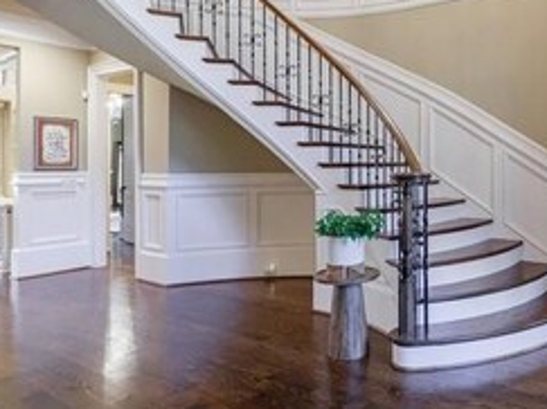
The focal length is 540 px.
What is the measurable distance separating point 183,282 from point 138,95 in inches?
83.7

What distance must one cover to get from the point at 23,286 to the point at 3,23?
2.73 meters

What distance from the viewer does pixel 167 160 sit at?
20.4 feet

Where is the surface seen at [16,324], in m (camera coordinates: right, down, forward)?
(-1.83, 0.90, 5.09)

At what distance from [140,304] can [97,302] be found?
1.45ft

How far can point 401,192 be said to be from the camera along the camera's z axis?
3.32m

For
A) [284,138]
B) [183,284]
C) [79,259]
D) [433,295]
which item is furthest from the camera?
[79,259]

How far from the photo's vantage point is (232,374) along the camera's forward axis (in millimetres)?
3503

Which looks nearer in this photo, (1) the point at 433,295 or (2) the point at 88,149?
(1) the point at 433,295

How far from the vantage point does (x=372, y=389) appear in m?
3.01

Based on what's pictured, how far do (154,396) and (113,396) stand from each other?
0.21 m

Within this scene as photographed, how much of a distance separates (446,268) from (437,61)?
2.27m

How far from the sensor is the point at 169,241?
6.24m

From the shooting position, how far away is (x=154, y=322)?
4.82 m

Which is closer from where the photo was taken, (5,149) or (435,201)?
(435,201)

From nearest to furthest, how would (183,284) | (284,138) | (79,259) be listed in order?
(284,138) < (183,284) < (79,259)

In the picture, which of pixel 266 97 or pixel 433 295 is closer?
pixel 433 295

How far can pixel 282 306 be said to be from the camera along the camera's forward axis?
5.03 m

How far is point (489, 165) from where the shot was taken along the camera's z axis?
456 cm

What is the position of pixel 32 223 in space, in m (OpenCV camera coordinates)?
(-2.49, 0.16, 7.22)

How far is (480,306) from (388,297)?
0.70 meters

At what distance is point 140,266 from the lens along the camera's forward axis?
21.7 ft

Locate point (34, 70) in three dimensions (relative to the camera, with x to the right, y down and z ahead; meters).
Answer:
(-2.52, -1.59, 7.18)
